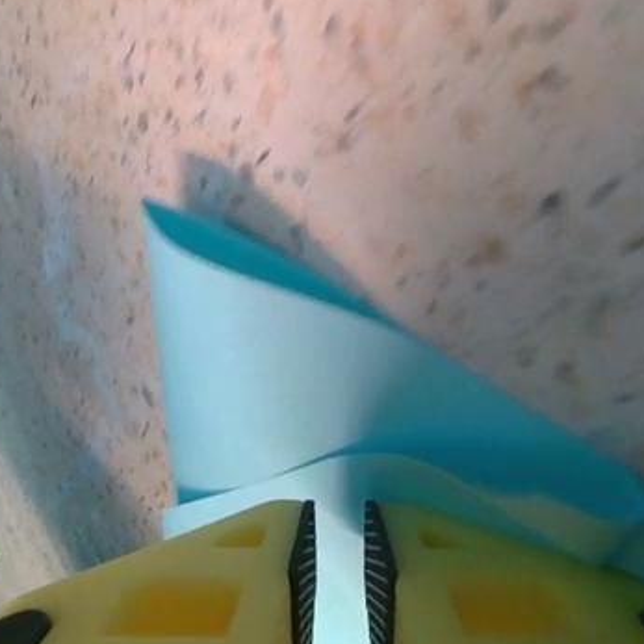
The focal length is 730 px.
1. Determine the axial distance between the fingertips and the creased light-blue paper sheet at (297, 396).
1.3 cm
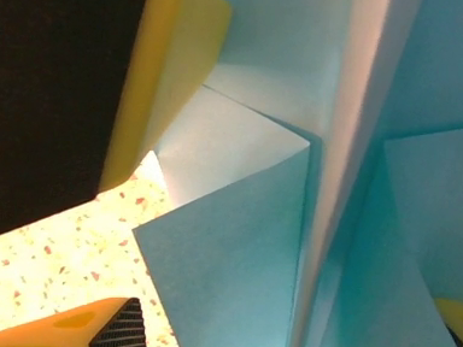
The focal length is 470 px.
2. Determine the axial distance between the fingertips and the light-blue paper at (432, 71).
1.5 cm
